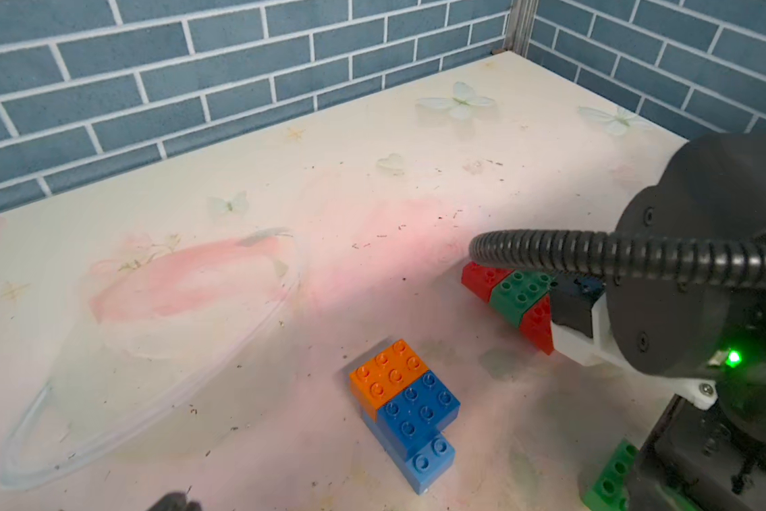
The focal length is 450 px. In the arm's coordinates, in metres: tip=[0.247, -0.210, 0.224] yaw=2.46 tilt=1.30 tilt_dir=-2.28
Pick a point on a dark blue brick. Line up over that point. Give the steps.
Dark blue brick: at (423, 408)
Going straight down, the gripper lands: below the picture
Gap right in the picture ≈ 0.021 m
Gap up in the picture ≈ 0.112 m
Picture right, in the arm's axes = (cos(yaw), sin(yaw)) = (cos(2.46), sin(2.46)) = (-0.777, 0.630)
Picture up, in the arm's axes = (-sin(yaw), cos(yaw)) = (-0.630, -0.777)
Move = gap right × picture right + gap up × picture up = 0.021 × (-0.777, 0.630) + 0.112 × (-0.630, -0.777) = (-0.087, -0.074) m
Target = tip + move = (0.247, -0.210) + (-0.087, -0.074) = (0.160, -0.284) m
Length of the move = √((-0.087)² + (-0.074)²) = 0.114 m
Lined up to begin with (within 0.02 m)? 0.114 ≥ 0.02, so no
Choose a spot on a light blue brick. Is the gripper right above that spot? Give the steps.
Light blue brick: at (428, 468)
Going straight down, the gripper lands: below the picture
Gap right in the picture ≈ 0.025 m
Gap up in the picture ≈ 0.082 m
Picture right, in the arm's axes = (cos(yaw), sin(yaw)) = (cos(2.46), sin(2.46)) = (-0.777, 0.630)
Picture up, in the arm's axes = (-sin(yaw), cos(yaw)) = (-0.630, -0.777)
Move = gap right × picture right + gap up × picture up = 0.025 × (-0.777, 0.630) + 0.082 × (-0.630, -0.777) = (-0.071, -0.048) m
Target = tip + move = (0.247, -0.210) + (-0.071, -0.048) = (0.176, -0.258) m
Length of the move = √((-0.071)² + (-0.048)²) = 0.086 m
Lined up (within 0.02 m)? 0.086 ≥ 0.02, so no
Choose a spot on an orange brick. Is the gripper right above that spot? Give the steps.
Orange brick: at (388, 372)
Going straight down, the gripper lands: below the picture
Gap right in the picture ≈ -0.003 m
Gap up in the picture ≈ 0.137 m
Picture right, in the arm's axes = (cos(yaw), sin(yaw)) = (cos(2.46), sin(2.46)) = (-0.777, 0.630)
Picture up, in the arm's axes = (-sin(yaw), cos(yaw)) = (-0.630, -0.777)
Move = gap right × picture right + gap up × picture up = -0.003 × (-0.777, 0.630) + 0.137 × (-0.630, -0.777) = (-0.084, -0.108) m
Target = tip + move = (0.247, -0.210) + (-0.084, -0.108) = (0.163, -0.318) m
Length of the move = √((-0.084)² + (-0.108)²) = 0.137 m
Lined up (within 0.02 m)? 0.137 ≥ 0.02, so no
